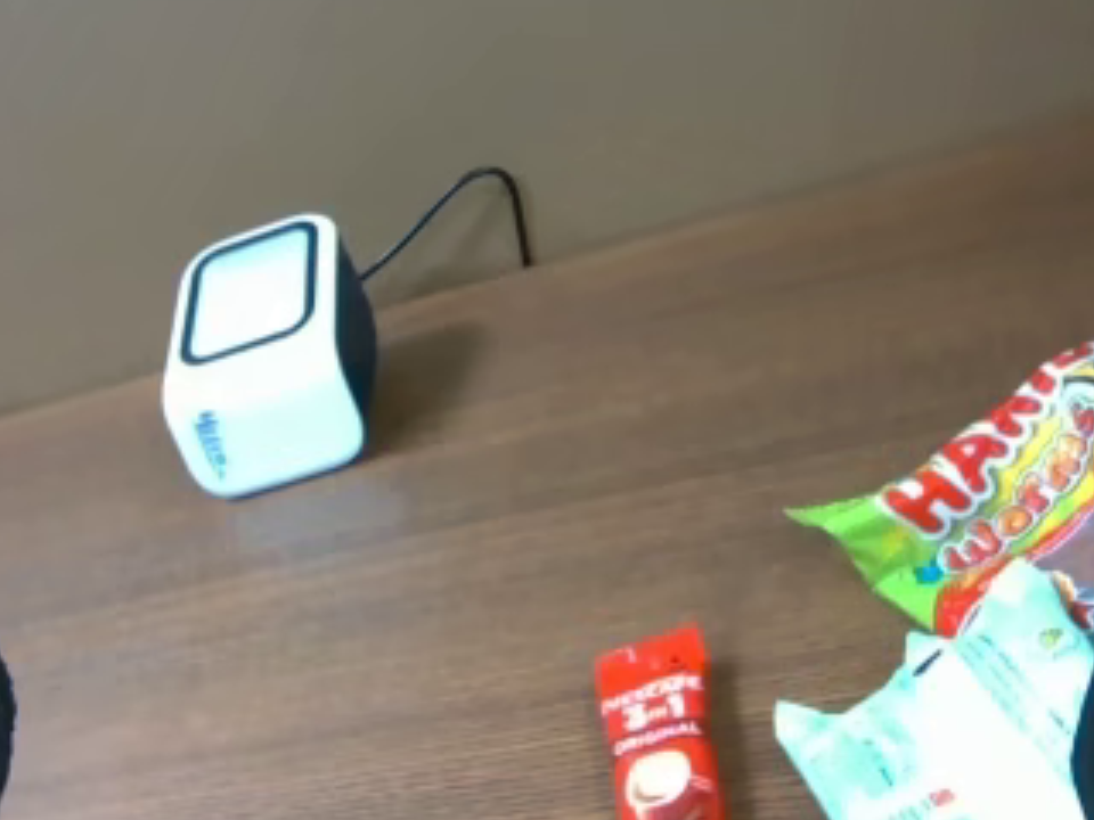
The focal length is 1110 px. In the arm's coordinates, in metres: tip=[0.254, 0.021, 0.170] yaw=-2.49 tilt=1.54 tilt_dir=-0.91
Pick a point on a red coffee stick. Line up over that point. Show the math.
Red coffee stick: at (678, 780)
Going straight down, the gripper lands: below the image
Error right in the image ~ -0.022 m
Error up in the image ~ 0.130 m
Image right, in the arm's axes = (cos(yaw), sin(yaw)) = (cos(-2.49), sin(-2.49)) = (-0.795, -0.606)
Image up, in the arm's axes = (-sin(yaw), cos(yaw)) = (0.606, -0.795)
Move = error right * image right + error up * image up = -0.022 * (-0.795, -0.606) + 0.130 * (0.606, -0.795) = (0.096, -0.090) m
Goal = tip + move = (0.254, 0.021) + (0.096, -0.090) = (0.350, -0.069) m
Length of the move = sqrt(0.096**2 + (-0.090)**2) = 0.132 m
Already lined up (within 0.02 m)? 0.132 >= 0.02, so no
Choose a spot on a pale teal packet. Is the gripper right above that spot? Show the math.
Pale teal packet: at (962, 756)
Going straight down, the gripper lands: below the image
Error right in the image ~ 0.045 m
Error up in the image ~ 0.107 m
Image right, in the arm's axes = (cos(yaw), sin(yaw)) = (cos(-2.49), sin(-2.49)) = (-0.795, -0.606)
Image up, in the arm's axes = (-sin(yaw), cos(yaw)) = (0.606, -0.795)
Move = error right * image right + error up * image up = 0.045 * (-0.795, -0.606) + 0.107 * (0.606, -0.795) = (0.029, -0.112) m
Goal = tip + move = (0.254, 0.021) + (0.029, -0.112) = (0.283, -0.091) m
Length of the move = sqrt(0.029**2 + (-0.112)**2) = 0.116 m
Lined up (within 0.02 m)? 0.116 >= 0.02, so no
